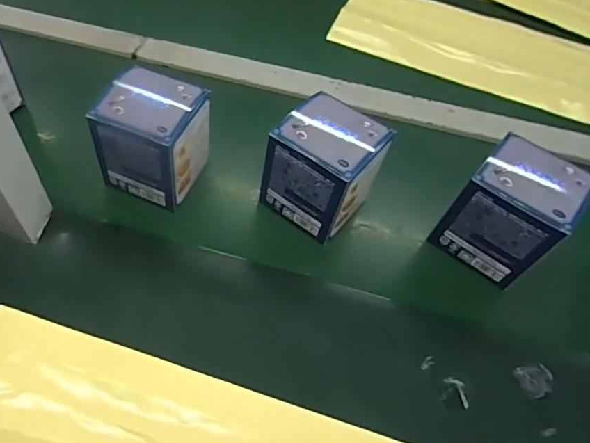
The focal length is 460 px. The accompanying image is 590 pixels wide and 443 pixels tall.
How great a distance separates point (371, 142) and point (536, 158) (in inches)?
5.85

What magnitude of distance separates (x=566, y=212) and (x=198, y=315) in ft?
1.037

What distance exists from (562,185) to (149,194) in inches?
14.25

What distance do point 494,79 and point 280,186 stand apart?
364mm

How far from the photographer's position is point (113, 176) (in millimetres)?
430

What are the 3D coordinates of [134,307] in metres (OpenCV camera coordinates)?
(-0.151, 0.081, 0.411)

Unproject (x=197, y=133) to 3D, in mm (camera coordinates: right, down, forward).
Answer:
(-92, -82, 416)

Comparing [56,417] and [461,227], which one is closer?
[56,417]

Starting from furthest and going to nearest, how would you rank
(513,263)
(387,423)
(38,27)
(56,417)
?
(38,27)
(513,263)
(387,423)
(56,417)

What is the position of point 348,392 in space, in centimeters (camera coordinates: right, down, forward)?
(4.3, 14.7, 39.9)

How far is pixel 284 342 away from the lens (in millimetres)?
418

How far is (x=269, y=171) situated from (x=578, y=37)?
572 millimetres

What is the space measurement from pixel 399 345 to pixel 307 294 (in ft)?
0.281

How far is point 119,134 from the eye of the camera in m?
0.378

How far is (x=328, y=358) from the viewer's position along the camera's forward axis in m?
0.408

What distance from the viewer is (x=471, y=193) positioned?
1.347 feet

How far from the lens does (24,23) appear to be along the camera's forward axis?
0.520 metres

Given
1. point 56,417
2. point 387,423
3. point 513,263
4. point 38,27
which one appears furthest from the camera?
point 38,27

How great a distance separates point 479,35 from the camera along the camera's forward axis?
69.2 cm

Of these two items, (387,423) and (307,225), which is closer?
(387,423)

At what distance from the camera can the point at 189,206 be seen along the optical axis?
486mm

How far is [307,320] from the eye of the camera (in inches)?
16.35

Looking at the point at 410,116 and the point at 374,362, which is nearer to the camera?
the point at 374,362
